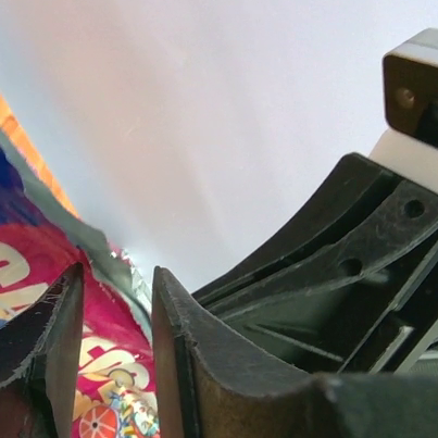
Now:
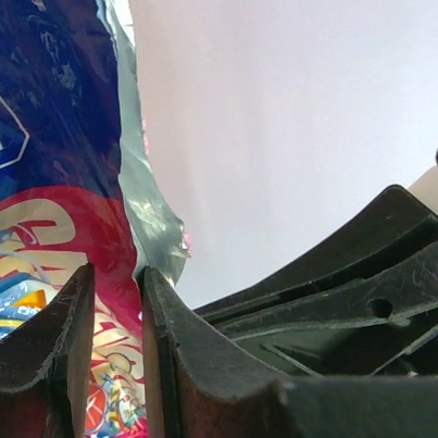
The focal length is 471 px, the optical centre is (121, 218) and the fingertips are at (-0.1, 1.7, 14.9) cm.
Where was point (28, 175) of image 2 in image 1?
out of view
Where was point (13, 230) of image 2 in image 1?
out of view
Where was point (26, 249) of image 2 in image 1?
out of view
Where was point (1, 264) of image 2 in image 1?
out of view
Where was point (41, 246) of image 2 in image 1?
[5, 288]
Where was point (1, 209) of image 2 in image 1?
out of view
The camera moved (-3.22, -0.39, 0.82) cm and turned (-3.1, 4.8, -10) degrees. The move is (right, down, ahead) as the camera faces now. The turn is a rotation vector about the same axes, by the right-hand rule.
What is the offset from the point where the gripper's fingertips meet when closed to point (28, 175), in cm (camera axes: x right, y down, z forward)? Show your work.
Match in image 1: out of view, so can't triangulate
Estimated depth: about 13.0 cm
Right of the camera = (x - centre x) * depth / focal length = (28 - 121) * 13.0 / 471 = -2.6 cm
Down from the camera = (y - centre y) * depth / focal length = (175 - 218) * 13.0 / 471 = -1.2 cm
Offset = (right, down, depth) - fingertips = (-2.6, -1.2, 13.0) - (-0.1, 1.7, 14.9) = (-2.5, -2.9, -1.9) cm
Between the fingers? no
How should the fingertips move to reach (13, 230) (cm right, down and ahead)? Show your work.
Match in image 1: out of view, so can't triangulate
Estimated depth: about 14.3 cm
Right of the camera = (x - centre x) * depth / focal length = (13 - 121) * 14.3 / 471 = -3.3 cm
Down from the camera = (y - centre y) * depth / focal length = (230 - 218) * 14.3 / 471 = 0.4 cm
Offset = (right, down, depth) - fingertips = (-3.3, 0.4, 14.3) - (-0.1, 1.7, 14.9) = (-3.2, -1.3, -0.6) cm
Between the fingers? maybe
